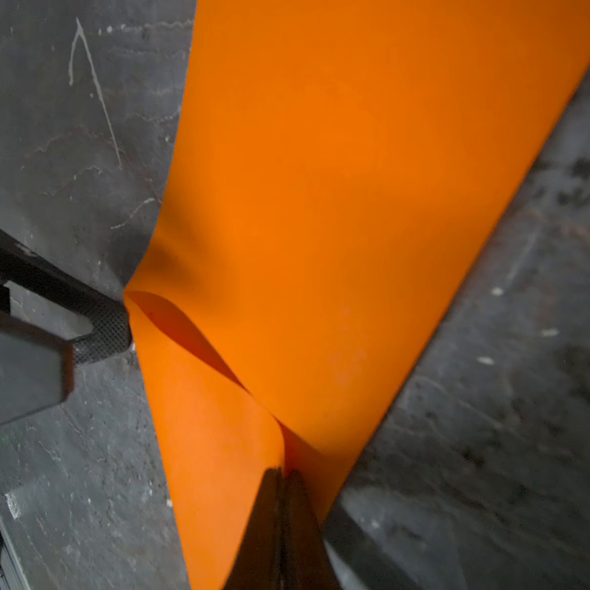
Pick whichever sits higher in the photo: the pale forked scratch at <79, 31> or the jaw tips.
the pale forked scratch at <79, 31>
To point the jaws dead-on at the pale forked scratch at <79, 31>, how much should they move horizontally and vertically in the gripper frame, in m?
0.086 m to the left; 0.119 m up
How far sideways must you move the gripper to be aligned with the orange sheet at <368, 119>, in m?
0.020 m to the right
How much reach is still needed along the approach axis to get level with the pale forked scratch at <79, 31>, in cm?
11.5 cm
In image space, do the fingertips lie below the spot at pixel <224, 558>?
no
